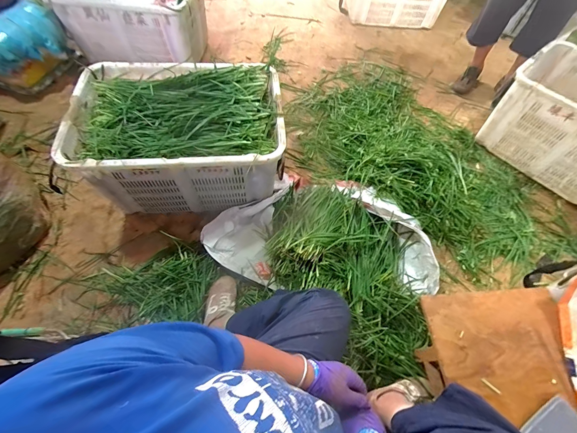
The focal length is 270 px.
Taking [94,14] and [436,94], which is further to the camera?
[436,94]

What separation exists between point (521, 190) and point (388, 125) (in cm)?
68.6

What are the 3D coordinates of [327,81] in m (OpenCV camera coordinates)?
(0.226, -0.786, 1.603)

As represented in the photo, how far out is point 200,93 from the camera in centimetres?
97.5

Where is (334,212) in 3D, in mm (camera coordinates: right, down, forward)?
(179, -16, 1057)

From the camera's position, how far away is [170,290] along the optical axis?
0.916 m

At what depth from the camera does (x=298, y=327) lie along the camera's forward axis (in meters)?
0.604

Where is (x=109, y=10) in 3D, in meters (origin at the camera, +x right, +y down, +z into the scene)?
(-0.843, -0.969, 1.295)

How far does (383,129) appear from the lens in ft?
4.428

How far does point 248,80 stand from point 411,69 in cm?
126.1

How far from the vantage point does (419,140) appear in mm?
1285

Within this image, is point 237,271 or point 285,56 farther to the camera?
point 285,56

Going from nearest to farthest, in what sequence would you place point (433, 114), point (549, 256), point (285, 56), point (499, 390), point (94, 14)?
point (499, 390), point (549, 256), point (94, 14), point (433, 114), point (285, 56)

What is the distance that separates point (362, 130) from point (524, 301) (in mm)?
932

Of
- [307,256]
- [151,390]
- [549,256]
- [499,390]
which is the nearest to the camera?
[151,390]

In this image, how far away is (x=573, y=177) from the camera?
1279 mm

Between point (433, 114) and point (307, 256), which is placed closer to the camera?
point (307, 256)

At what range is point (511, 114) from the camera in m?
1.235

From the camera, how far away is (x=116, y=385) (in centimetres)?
19.5

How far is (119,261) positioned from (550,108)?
1.790 meters

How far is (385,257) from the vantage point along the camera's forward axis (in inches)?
39.20

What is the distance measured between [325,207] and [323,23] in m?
1.594

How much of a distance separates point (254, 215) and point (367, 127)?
0.744m
